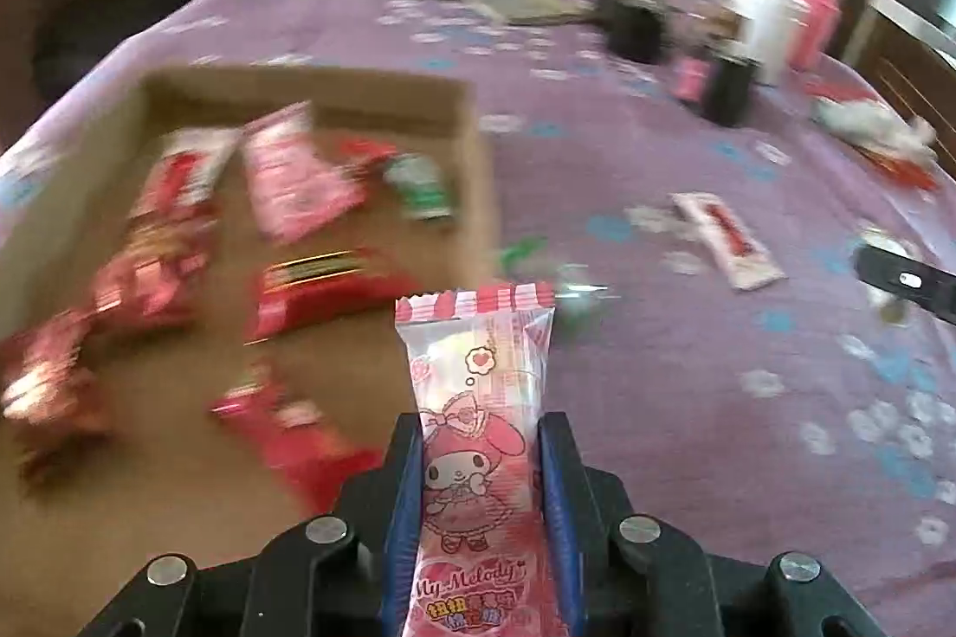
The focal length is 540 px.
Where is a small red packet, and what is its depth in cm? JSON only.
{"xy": [312, 290], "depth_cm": 19.3}
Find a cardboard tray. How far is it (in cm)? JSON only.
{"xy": [95, 513], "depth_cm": 13.4}
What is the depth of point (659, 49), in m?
0.440
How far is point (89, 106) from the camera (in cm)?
27.4
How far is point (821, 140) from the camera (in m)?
0.388
